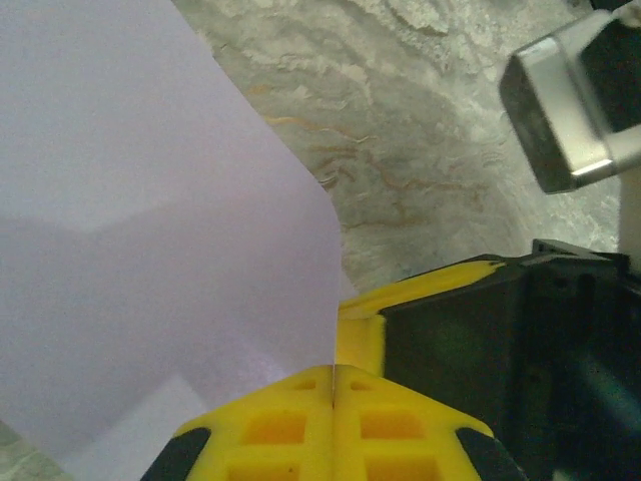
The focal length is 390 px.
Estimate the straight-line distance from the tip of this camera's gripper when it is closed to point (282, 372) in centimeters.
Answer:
4.5

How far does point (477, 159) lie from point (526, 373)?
13.0 centimetres

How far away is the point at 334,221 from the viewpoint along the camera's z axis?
14.9cm

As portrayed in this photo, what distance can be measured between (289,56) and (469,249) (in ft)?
0.394

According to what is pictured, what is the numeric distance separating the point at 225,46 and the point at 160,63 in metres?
0.023

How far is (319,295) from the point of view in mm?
143

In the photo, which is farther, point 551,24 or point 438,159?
point 551,24

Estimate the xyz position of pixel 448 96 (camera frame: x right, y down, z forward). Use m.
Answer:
(0.059, -0.069, 0.188)

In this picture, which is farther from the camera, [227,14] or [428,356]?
[227,14]

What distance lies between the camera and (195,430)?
0.064 m

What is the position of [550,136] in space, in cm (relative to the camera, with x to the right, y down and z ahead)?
(6.2, -2.9, 10.8)

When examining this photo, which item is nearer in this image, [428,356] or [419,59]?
[428,356]

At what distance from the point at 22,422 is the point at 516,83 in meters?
0.160

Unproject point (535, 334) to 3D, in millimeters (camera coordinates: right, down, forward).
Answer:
(54, 24, 100)

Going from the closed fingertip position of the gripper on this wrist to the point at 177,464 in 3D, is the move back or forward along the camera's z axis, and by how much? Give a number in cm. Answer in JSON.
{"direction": "back", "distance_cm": 3.7}

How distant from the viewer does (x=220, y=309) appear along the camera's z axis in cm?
12.3

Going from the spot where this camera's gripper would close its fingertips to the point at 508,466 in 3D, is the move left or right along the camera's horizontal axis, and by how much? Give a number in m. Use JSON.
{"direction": "right", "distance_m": 0.024}

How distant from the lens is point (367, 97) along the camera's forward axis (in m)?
0.160

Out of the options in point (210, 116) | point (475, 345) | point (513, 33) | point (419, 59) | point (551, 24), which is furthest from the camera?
point (551, 24)

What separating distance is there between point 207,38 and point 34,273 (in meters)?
0.085

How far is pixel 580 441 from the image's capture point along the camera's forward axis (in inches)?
3.58

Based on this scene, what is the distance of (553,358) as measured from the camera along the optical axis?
0.319 ft

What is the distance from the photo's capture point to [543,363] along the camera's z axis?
0.315 ft

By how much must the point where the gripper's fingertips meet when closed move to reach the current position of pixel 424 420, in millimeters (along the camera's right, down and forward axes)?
(16, -4, -26)

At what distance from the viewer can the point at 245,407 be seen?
7.1cm

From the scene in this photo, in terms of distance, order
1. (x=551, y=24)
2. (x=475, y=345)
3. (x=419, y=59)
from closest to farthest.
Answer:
(x=475, y=345) < (x=419, y=59) < (x=551, y=24)

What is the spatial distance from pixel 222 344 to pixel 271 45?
103mm
